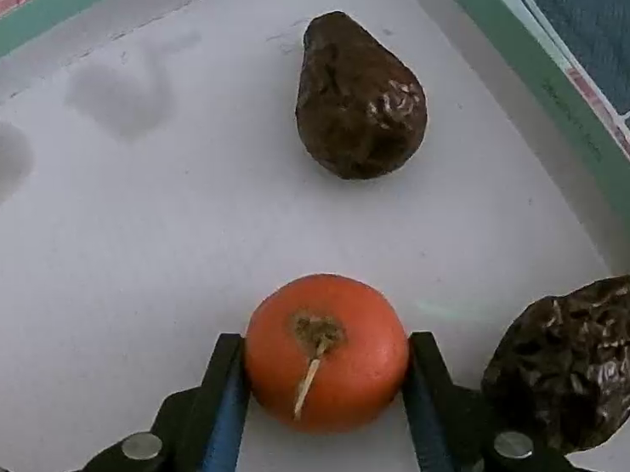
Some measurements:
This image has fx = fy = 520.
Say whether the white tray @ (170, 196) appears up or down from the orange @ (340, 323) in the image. Up.
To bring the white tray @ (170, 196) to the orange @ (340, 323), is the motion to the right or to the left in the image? Right.
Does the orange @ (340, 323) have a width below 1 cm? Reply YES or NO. NO.
